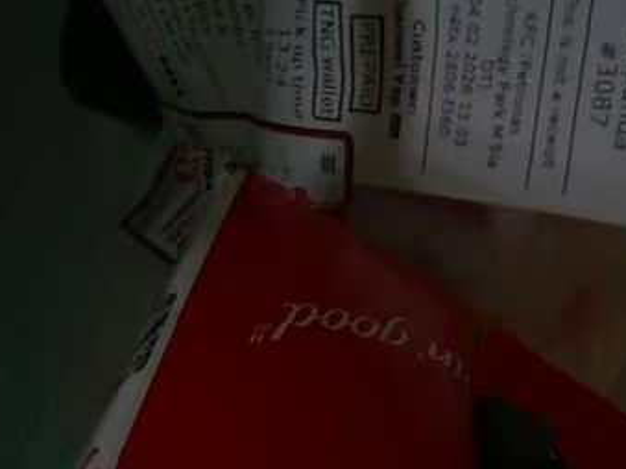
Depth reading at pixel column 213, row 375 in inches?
3.6
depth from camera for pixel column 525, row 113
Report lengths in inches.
5.0
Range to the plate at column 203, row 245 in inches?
can't see any plate
